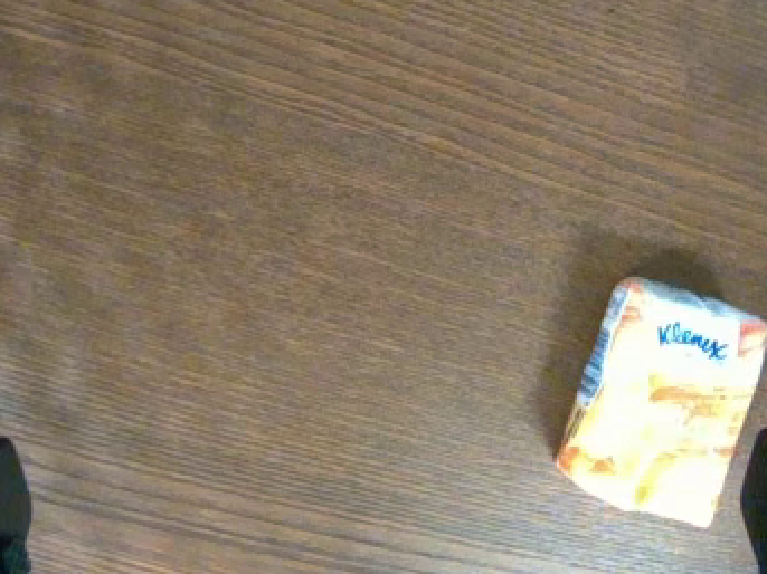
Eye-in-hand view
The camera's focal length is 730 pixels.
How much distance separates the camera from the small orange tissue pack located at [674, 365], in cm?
Relative to the camera, the small orange tissue pack located at [674, 365] sits at a depth of 25.0 cm.
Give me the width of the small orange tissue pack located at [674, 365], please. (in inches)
The width of the small orange tissue pack located at [674, 365] is 2.1 in.
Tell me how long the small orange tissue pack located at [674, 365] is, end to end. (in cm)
Tip to tip, the small orange tissue pack located at [674, 365] measures about 7.8 cm.
